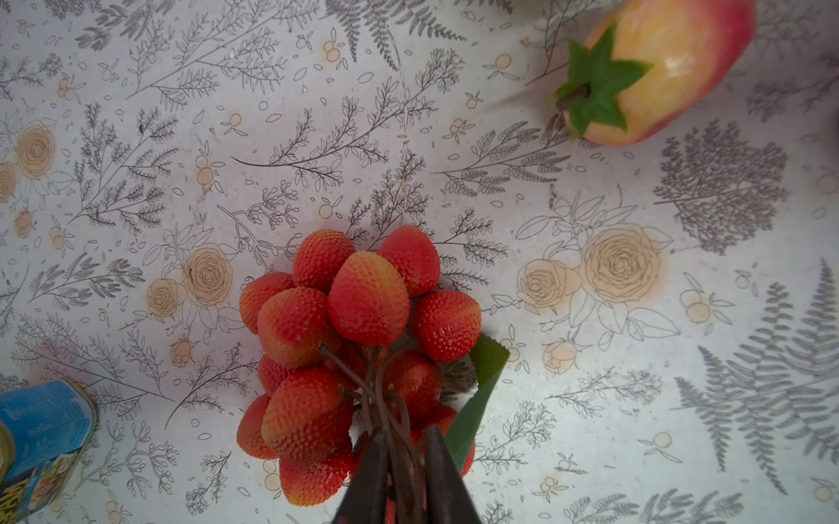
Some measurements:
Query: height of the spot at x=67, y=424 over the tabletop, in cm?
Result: 2.0 cm
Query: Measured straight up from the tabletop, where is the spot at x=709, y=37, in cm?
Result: 5.6 cm
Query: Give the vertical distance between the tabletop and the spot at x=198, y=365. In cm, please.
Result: 0.0 cm
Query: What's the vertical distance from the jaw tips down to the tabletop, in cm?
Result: 8.5 cm
